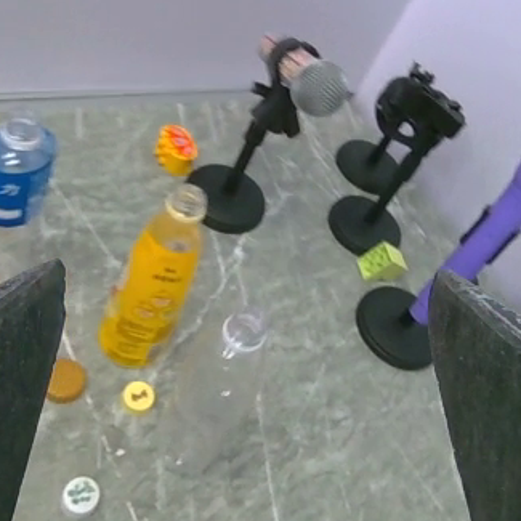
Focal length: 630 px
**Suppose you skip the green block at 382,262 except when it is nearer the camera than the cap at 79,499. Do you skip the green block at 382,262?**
yes

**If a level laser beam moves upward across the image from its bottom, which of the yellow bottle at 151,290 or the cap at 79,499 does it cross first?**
the cap

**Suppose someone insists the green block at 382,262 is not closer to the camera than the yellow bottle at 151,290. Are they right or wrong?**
right

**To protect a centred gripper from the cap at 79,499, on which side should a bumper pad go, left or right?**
left

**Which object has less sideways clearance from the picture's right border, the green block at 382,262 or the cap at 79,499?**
the green block

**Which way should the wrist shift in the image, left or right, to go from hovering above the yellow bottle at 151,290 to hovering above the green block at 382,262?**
right

